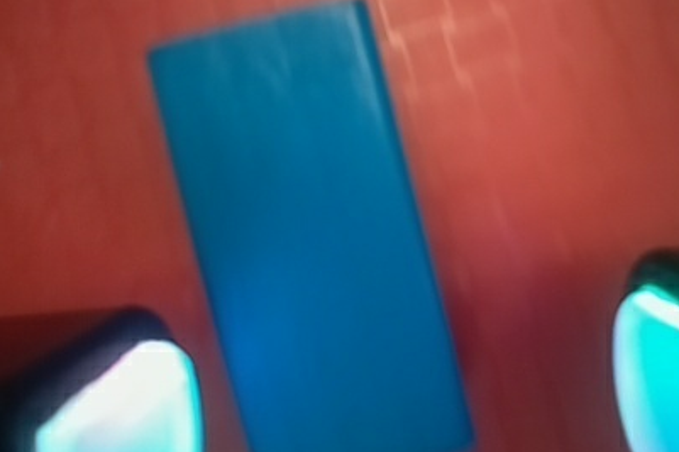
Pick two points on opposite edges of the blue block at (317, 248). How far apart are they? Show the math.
Physical span ~ 2.7 cm
Edge pixels: (204, 278), (419, 223)
Span in pixels = sqrt((419 - 204)**2 + (278 - 223)**2) = 222 px
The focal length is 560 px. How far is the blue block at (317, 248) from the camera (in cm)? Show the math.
Depth = focal length * physical span / span in pixels = 560 * 2.7 / 222 = 6.8 cm
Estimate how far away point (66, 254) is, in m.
0.081
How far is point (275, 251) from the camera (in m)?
0.069
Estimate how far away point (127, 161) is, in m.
0.081
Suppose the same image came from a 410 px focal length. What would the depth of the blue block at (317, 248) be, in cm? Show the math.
Depth = focal length * physical span / span in pixels = 410 * 2.7 / 222 = 5.0 cm
